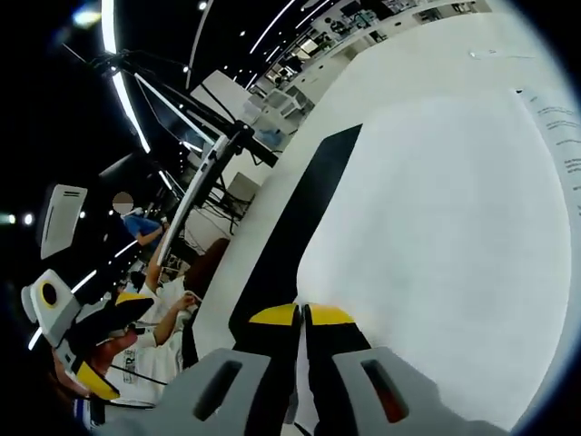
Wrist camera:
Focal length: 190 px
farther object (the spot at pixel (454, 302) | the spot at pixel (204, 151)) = spot at pixel (204, 151)
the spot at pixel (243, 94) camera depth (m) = 3.68
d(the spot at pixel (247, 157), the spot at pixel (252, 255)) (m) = 1.73
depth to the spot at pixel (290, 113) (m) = 2.75
